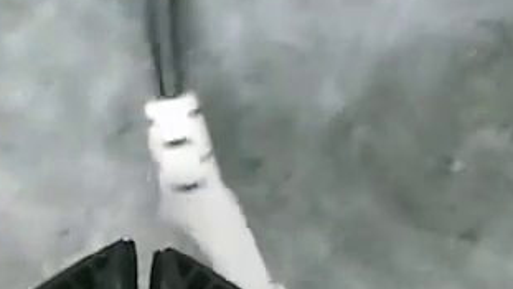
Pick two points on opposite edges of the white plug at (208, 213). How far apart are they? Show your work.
True size ≈ 1.2 cm
Opposite edges: (179, 227), (237, 200)
Size in the image = sqrt((237 - 179)^2 + (227 - 200)^2) = 64 px
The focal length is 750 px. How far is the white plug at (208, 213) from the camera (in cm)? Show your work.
Distance = focal length * true size / size in the image = 750 * 1.2 / 64 = 14.1 cm
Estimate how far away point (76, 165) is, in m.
0.130
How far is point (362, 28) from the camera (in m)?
0.121
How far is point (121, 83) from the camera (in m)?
0.124
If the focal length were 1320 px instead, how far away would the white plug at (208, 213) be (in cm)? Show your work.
Distance = focal length * true size / size in the image = 1320 * 1.2 / 64 = 24.8 cm
